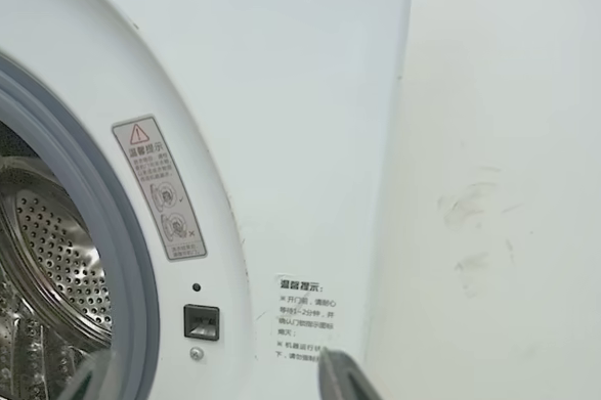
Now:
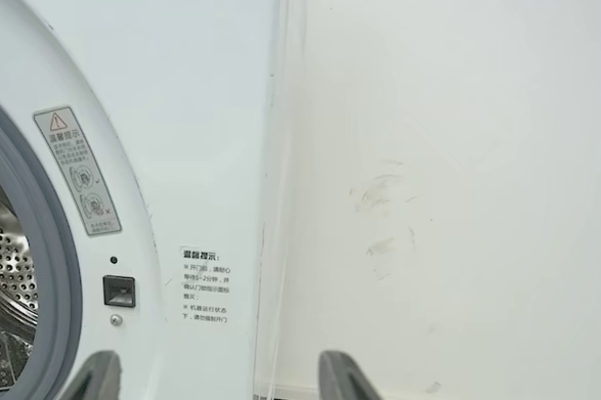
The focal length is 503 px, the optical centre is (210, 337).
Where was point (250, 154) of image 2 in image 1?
[367, 169]
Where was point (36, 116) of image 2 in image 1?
[115, 128]
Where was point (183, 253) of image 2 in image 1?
[280, 283]
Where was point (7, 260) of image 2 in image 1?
[75, 273]
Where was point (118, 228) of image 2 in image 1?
[202, 252]
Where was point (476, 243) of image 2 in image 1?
[583, 258]
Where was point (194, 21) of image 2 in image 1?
[306, 12]
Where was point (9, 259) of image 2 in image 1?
[77, 272]
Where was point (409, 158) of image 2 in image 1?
[506, 164]
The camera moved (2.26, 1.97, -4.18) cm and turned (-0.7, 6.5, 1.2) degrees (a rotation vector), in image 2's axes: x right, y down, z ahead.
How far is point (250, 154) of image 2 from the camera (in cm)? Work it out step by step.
Match in image 1: (367, 169)
Lens distortion: small
Corrected for the turn = (367, 169) rotated by (0.7, -6.5, -1.2) degrees = (303, 164)
Parallax in x = 303 − 250 = 53 px
Pixels from centre = 303 − 210 = 93 px
Depth = (focal length × move right − pixels from centre × move ahead) / parallax = (503 × 2.26 − 93 × (-4.18)) / 53 = (1136.78 − (-388.74)) / 53 = 1525.52 / 53 = 28.8 cm
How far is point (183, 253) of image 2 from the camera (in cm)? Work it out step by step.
Match in image 1: (280, 283)
Lens distortion: small
Corrected for the turn = (280, 283) rotated by (0.7, -6.5, -1.2) degrees = (221, 276)
Parallax in x = 221 − 183 = 38 px
Pixels from centre = 221 − 210 = 11 px
Depth = (focal length × move right − pixels from centre × move ahead) / parallax = (503 × 2.26 − 11 × (-4.18)) / 38 = (1136.78 − (-45.98)) / 38 = 1182.76 / 38 = 31.1 cm
